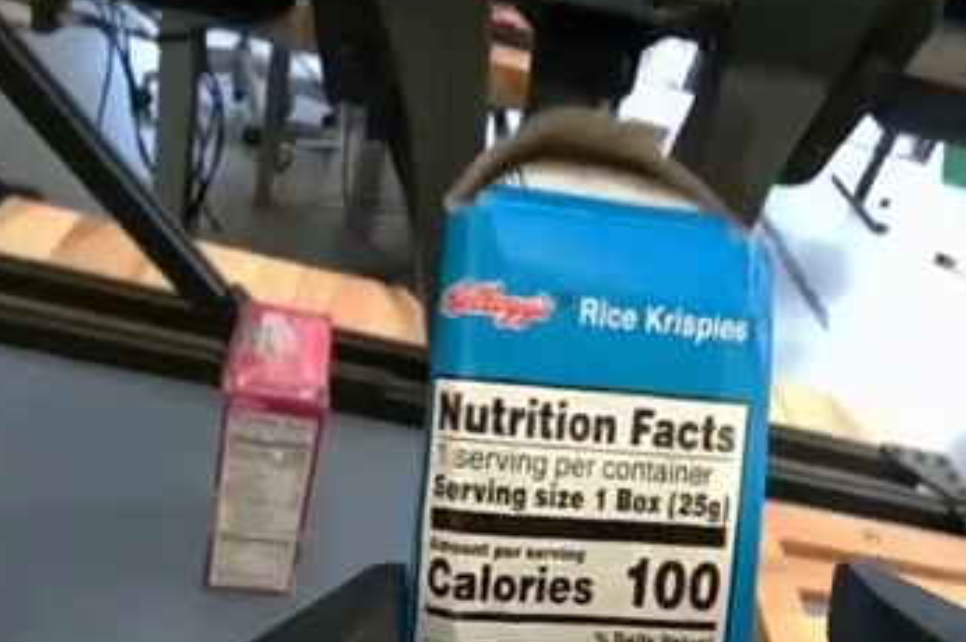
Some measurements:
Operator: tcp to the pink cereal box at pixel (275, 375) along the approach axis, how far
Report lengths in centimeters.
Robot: 27.0
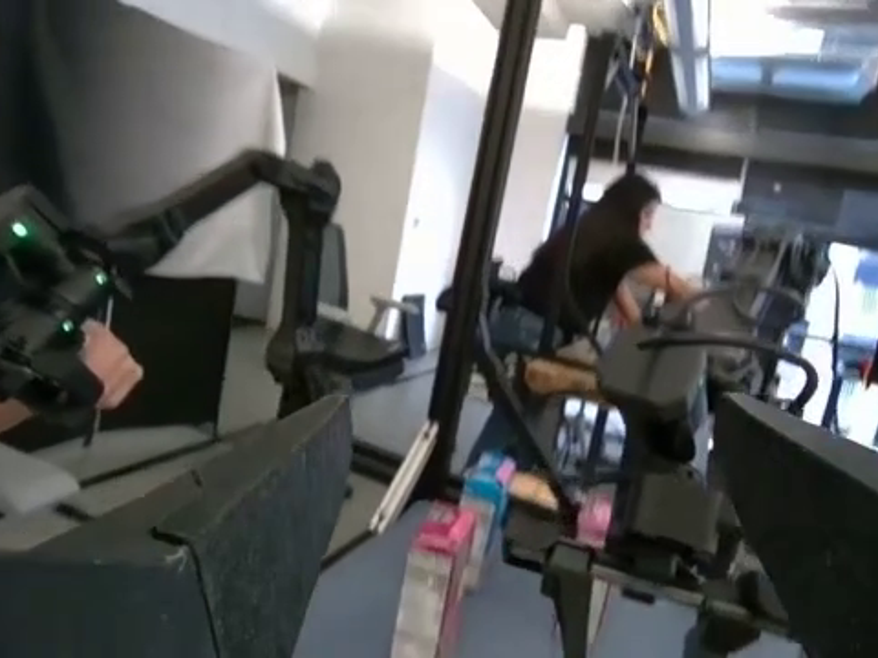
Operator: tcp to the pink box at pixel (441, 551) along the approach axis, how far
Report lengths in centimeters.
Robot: 27.1
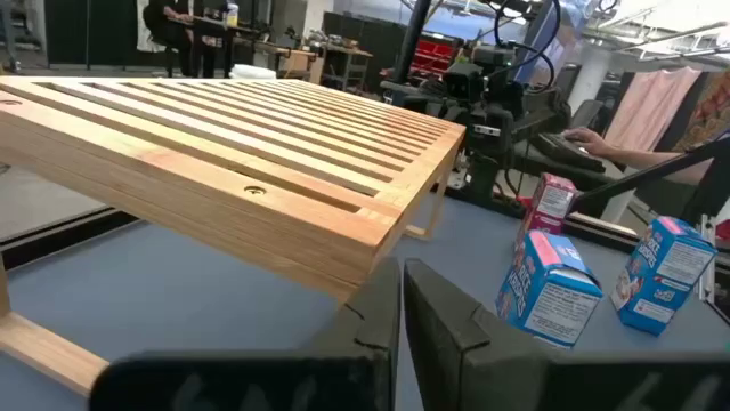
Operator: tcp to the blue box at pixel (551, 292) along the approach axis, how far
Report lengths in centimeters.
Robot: 11.8
